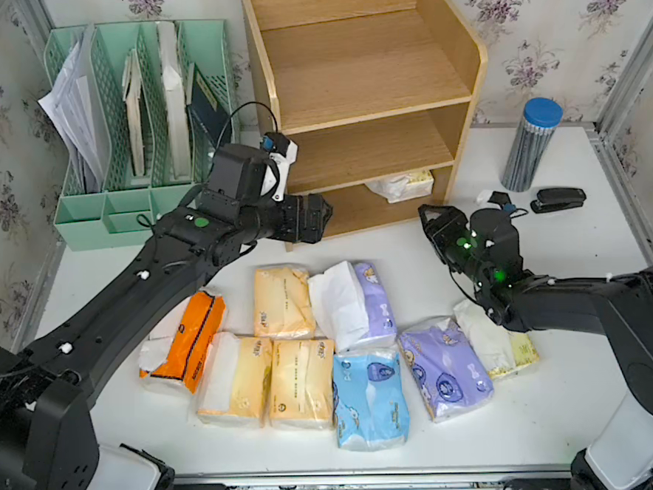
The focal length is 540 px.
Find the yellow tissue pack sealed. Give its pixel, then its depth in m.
(300, 381), 0.821 m
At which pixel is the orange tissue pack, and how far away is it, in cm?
(202, 326), 85.6 cm
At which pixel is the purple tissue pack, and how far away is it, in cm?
(450, 379), 81.9 cm
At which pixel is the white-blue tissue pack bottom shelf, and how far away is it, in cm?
(350, 298), 87.6 cm
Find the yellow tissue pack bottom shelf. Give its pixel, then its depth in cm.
(281, 299), 90.3 cm
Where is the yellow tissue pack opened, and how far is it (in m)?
(236, 375), 0.820 m
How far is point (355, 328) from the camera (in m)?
0.862
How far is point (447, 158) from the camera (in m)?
0.948
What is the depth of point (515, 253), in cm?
75.0
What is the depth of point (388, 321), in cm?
86.9
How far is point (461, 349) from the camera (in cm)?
84.9
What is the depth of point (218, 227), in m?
0.595
